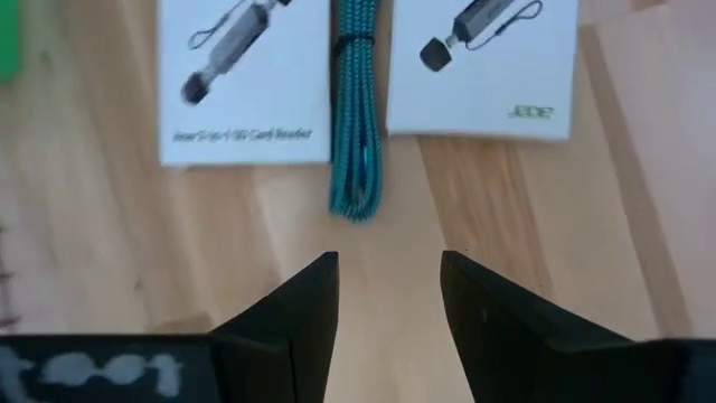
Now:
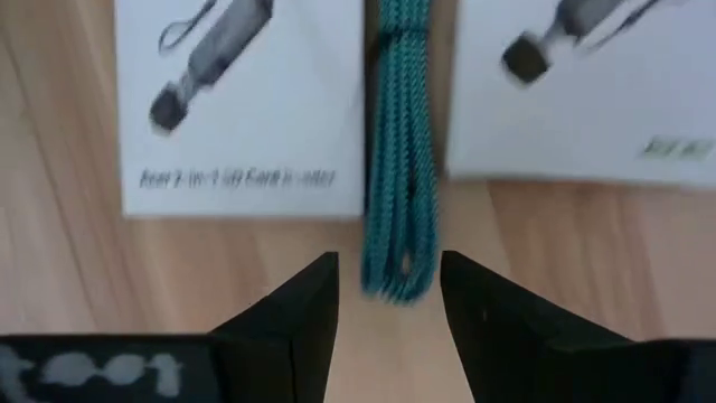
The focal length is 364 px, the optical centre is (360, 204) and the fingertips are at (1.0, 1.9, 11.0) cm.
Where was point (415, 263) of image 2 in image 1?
[365, 191]
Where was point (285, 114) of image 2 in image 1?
[277, 92]
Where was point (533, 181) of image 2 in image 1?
[445, 136]
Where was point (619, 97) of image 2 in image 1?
[494, 80]
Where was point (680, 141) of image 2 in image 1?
[533, 108]
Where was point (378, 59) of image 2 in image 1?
[339, 55]
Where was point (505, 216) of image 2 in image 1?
[429, 159]
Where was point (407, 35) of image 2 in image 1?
[358, 40]
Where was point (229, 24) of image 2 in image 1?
[238, 31]
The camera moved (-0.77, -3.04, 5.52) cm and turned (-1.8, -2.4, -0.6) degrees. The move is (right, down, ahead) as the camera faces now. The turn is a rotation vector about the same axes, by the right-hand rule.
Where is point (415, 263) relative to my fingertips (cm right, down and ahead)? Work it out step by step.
Same point in image 1: (365, 191)
Lens distortion: small
With the camera's turn undone = (365, 191) rotated by (1.8, 2.4, 0.6) degrees = (380, 180)
Parallax in y = 180 − 263 = -83 px
Pixels from centre = 180 − 204 = -24 px
Depth = (focal length × move down − pixels from centre × move ahead) ÷ parallax = (364 × (-3.04) − (-24) × 5.52) ÷ (-83) = (-1106.56 − (-132.48)) ÷ (-83) = -974.08 ÷ (-83) = 11.7 cm
Right of the camera = (x − centre x) × depth ÷ focal length = (415 − 360) × 11.7 ÷ 364 = 1.8 cm
Down from the camera = (y − centre y) × depth ÷ focal length = (263 − 204) × 11.7 ÷ 364 = 1.9 cm
Offset = (right, down, depth) − fingertips = (1.8, 1.9, 11.7) − (1.0, 1.9, 11.0) = (0.8, 0.0, 0.7) cm
Between the fingers? maybe
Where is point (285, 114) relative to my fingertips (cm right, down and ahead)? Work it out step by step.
Same point in image 1: (277, 92)
Lens distortion: small
With the camera's turn undone = (277, 92) rotated by (1.8, 2.4, 0.6) degrees = (293, 80)
Parallax in y = 80 − 114 = -34 px
Pixels from centre = 80 − 204 = -124 px
Depth = (focal length × move down − pixels from centre × move ahead) ÷ parallax = (364 × (-3.04) − (-124) × 5.52) ÷ (-34) = (-1106.56 − (-684.48)) ÷ (-34) = -422.08 ÷ (-34) = 12.4 cm
Right of the camera = (x − centre x) × depth ÷ focal length = (285 − 360) × 12.4 ÷ 364 = -2.6 cm
Down from the camera = (y − centre y) × depth ÷ focal length = (114 − 204) × 12.4 ÷ 364 = -3.1 cm
Offset = (right, down, depth) − fingertips = (-2.6, -3.1, 12.4) − (1.0, 1.9, 11.0) = (-3.6, -5.0, 1.4) cm
Between the fingers? no
